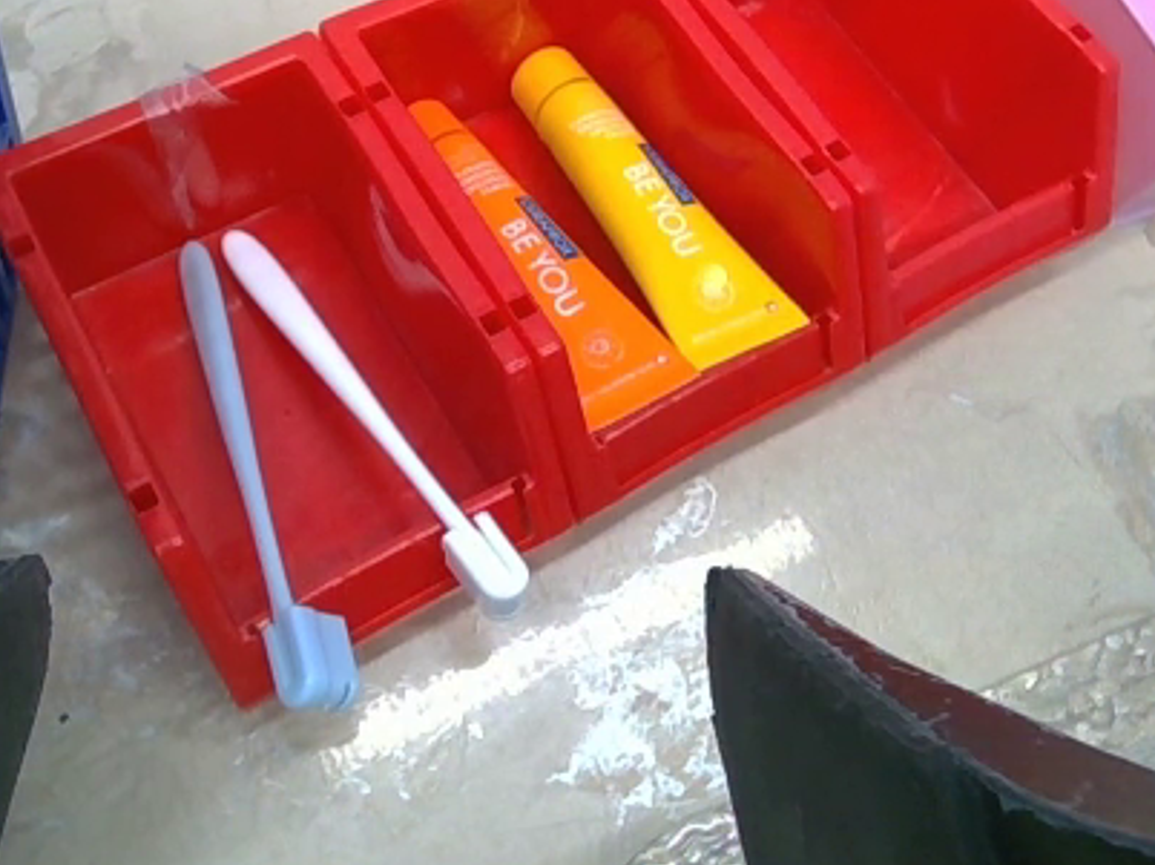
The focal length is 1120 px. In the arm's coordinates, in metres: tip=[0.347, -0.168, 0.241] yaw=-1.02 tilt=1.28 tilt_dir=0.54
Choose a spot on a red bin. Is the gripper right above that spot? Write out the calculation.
Red bin: at (73, 182)
Where the gripper would land: (380, 787)
Error right in the picture ~ -0.105 m
Error up in the picture ~ 0.183 m
Picture right, in the arm's axes = (cos(yaw), sin(yaw)) = (cos(-1.02), sin(-1.02)) = (0.523, -0.852)
Picture up, in the arm's axes = (-sin(yaw), cos(yaw)) = (0.852, 0.523)
Move = error right * picture right + error up * picture up = -0.105 * (0.523, -0.852) + 0.183 * (0.852, 0.523) = (0.101, 0.185) m
Goal = tip + move = (0.347, -0.168) + (0.101, 0.185) = (0.448, 0.017) m
Distance to move = sqrt(0.101**2 + 0.185**2) = 0.211 m
Lined up (within 0.02 m)? 0.211 >= 0.02, so no
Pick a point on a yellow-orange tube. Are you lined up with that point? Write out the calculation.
Yellow-orange tube: at (659, 239)
Where the gripper would land: (380, 787)
Error right in the picture ~ 0.093 m
Error up in the picture ~ 0.175 m
Picture right, in the arm's axes = (cos(yaw), sin(yaw)) = (cos(-1.02), sin(-1.02)) = (0.523, -0.852)
Picture up, in the arm's axes = (-sin(yaw), cos(yaw)) = (0.852, 0.523)
Move = error right * picture right + error up * picture up = 0.093 * (0.523, -0.852) + 0.175 * (0.852, 0.523) = (0.198, 0.012) m
Goal = tip + move = (0.347, -0.168) + (0.198, 0.012) = (0.545, -0.156) m
Distance to move = sqrt(0.198**2 + 0.012**2) = 0.198 m
Lined up (within 0.02 m)? 0.198 >= 0.02, so no
